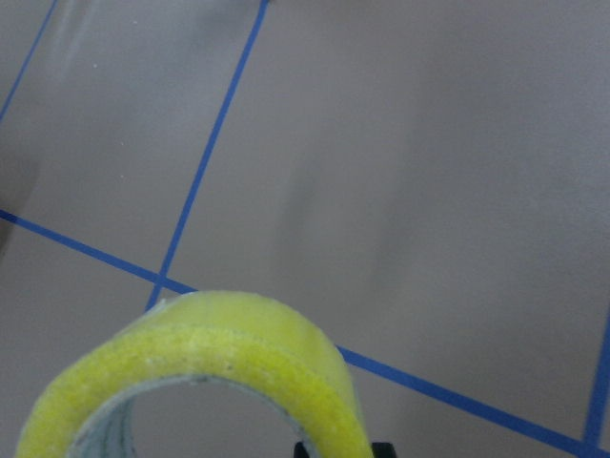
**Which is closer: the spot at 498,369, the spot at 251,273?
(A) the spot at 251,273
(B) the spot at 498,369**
B

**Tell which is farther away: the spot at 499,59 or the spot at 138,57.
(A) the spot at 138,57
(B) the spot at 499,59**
A

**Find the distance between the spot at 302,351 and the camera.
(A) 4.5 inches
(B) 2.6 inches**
A

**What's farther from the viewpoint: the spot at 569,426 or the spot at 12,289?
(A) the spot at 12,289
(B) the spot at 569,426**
A

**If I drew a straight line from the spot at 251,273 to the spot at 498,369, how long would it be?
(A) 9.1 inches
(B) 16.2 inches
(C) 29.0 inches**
A

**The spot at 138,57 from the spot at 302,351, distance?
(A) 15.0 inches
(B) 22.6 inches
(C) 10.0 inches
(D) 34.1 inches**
B

